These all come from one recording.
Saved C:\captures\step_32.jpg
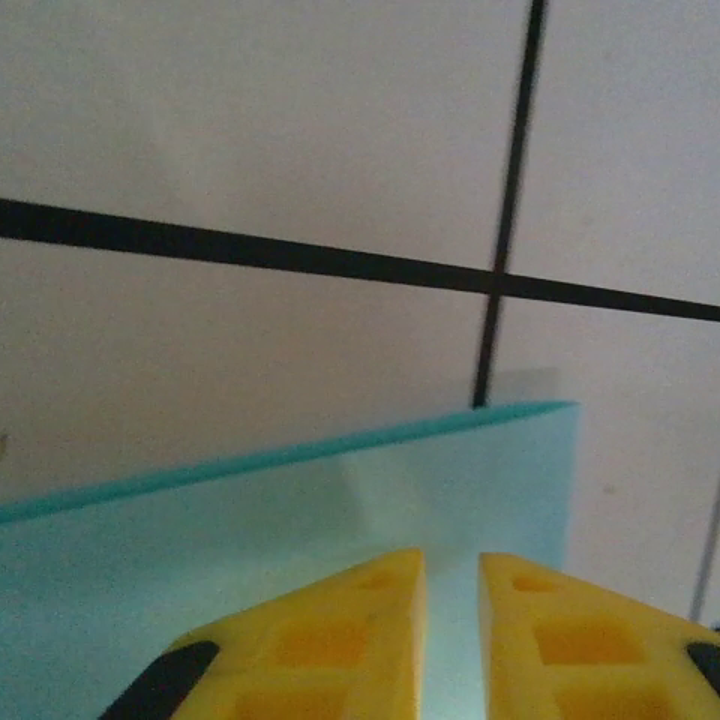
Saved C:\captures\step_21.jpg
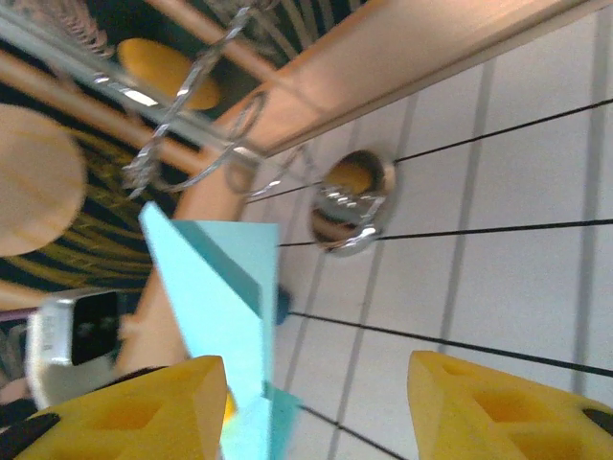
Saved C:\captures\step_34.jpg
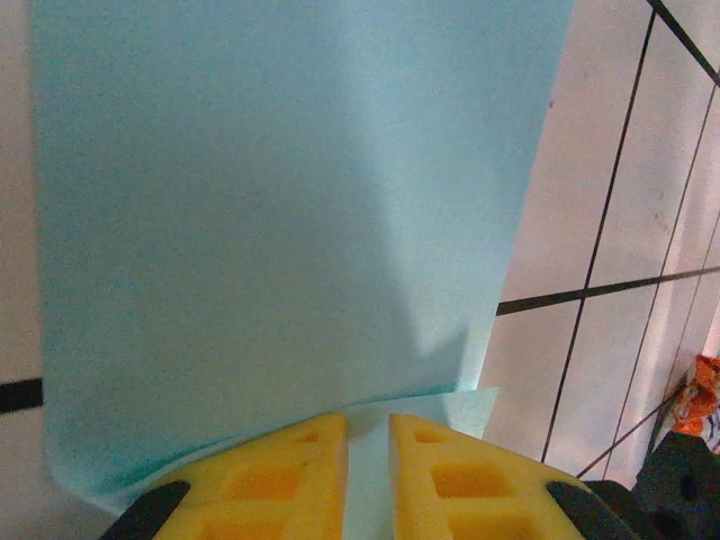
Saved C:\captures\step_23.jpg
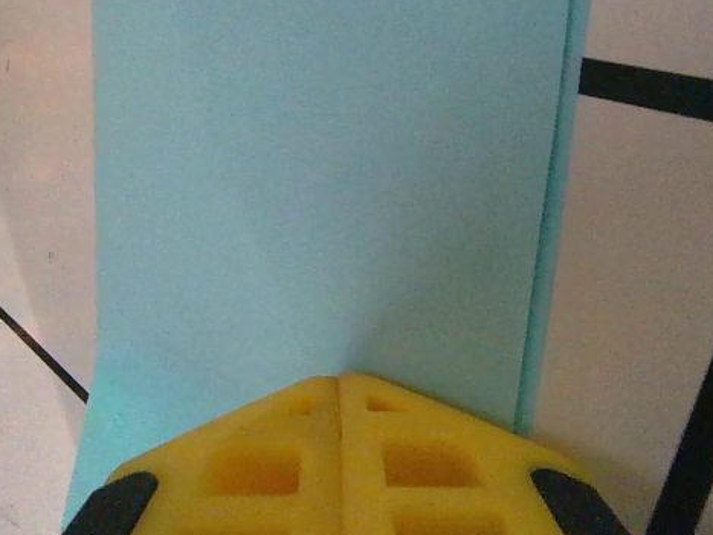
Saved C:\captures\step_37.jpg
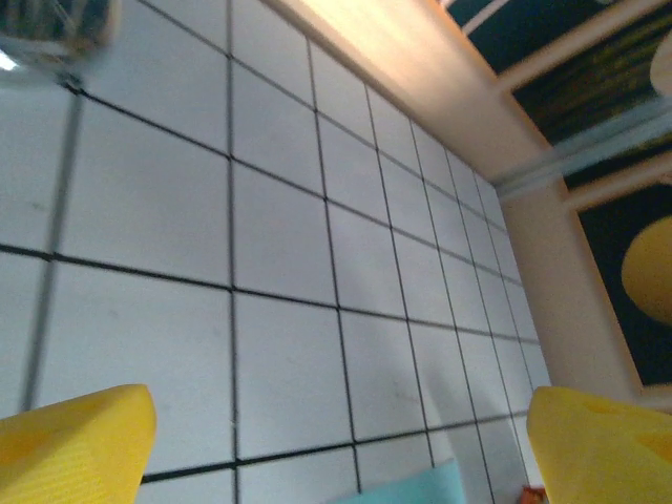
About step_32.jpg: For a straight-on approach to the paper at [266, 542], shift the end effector 2.7 centimetres left and 1.0 centimetres up.
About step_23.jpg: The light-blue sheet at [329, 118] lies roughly 4.5 centimetres from the fingertips.
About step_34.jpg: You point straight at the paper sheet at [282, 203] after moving 1.3 centimetres left and 5.0 centimetres up.
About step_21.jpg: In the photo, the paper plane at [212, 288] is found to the left of the gripper.
